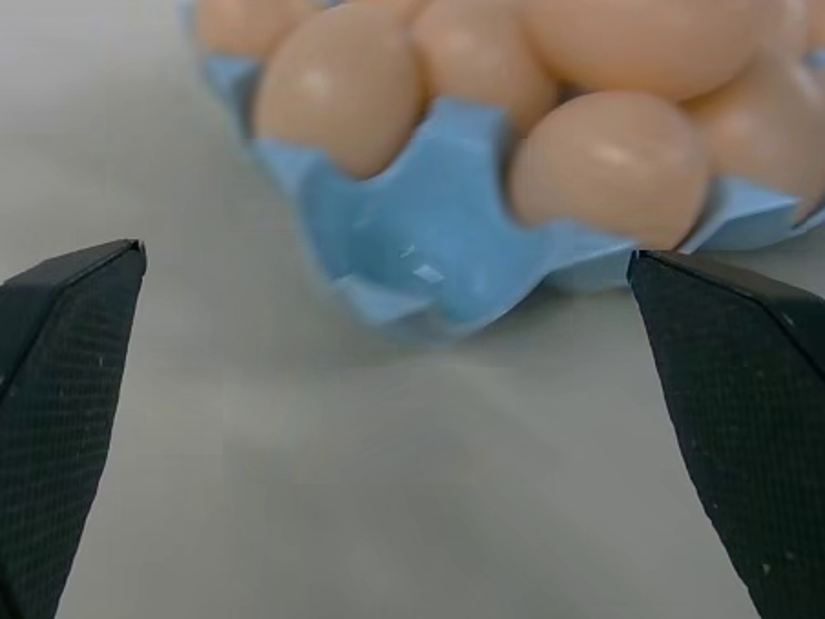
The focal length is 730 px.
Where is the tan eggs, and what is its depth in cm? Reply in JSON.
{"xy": [342, 84], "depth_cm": 17.0}
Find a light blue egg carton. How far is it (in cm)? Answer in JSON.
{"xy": [415, 230], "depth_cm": 16.3}
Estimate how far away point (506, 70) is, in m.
0.175
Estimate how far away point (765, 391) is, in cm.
7.2
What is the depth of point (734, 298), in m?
0.078
